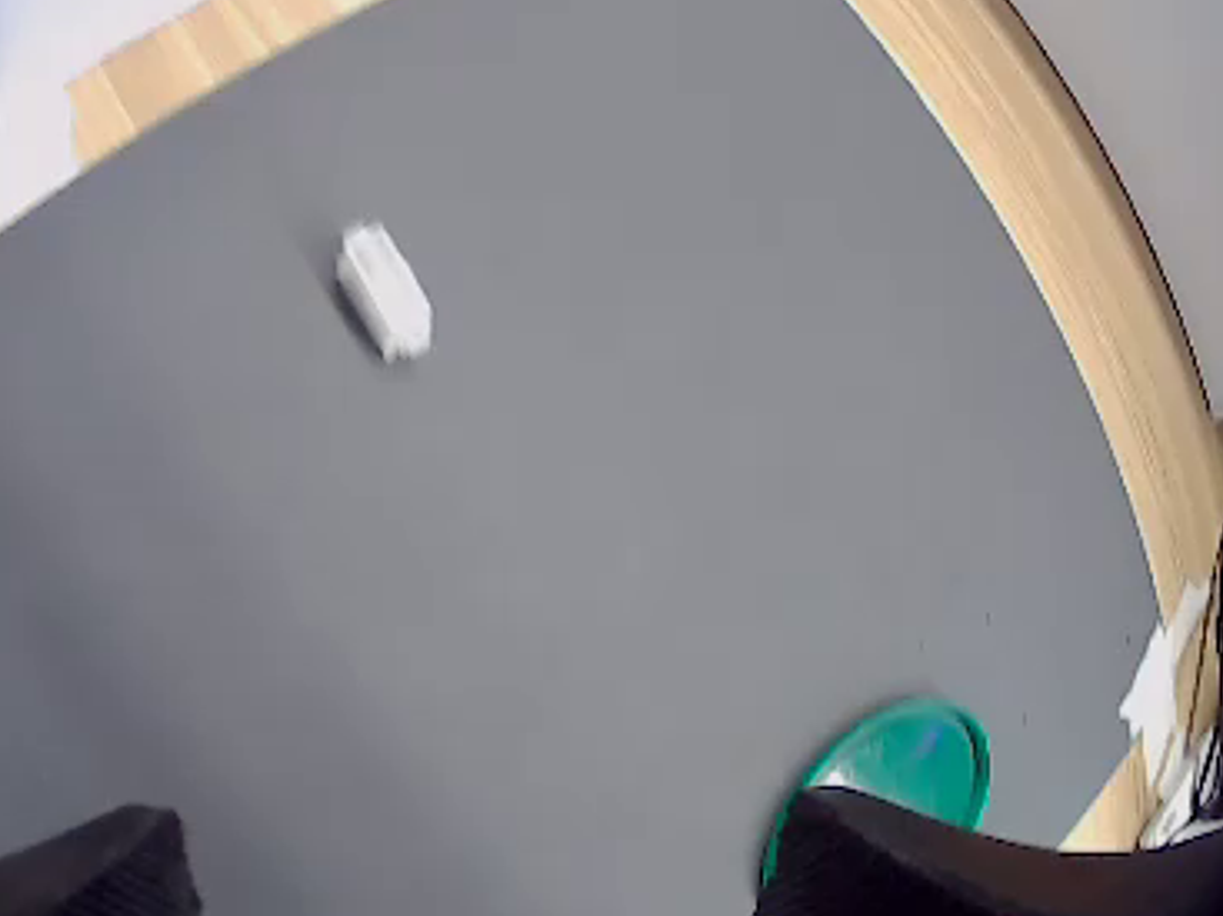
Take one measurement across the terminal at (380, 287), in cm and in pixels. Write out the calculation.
Physical span ≈ 3.3 cm
Edges: (348, 228), (418, 356)
Span in the image = √((418 − 348)² + (356 − 228)²) = 146 px
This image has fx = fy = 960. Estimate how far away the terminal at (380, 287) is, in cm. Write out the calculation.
Depth = focal length × physical span ÷ span in the image = 960 × 3.3 ÷ 146 = 21.7 cm
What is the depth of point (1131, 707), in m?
0.237
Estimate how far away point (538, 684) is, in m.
0.216
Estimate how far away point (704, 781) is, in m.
0.214
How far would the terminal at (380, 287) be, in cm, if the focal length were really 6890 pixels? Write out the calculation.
Depth = focal length × physical span ÷ span in the image = 6890 × 3.3 ÷ 146 = 155.7 cm
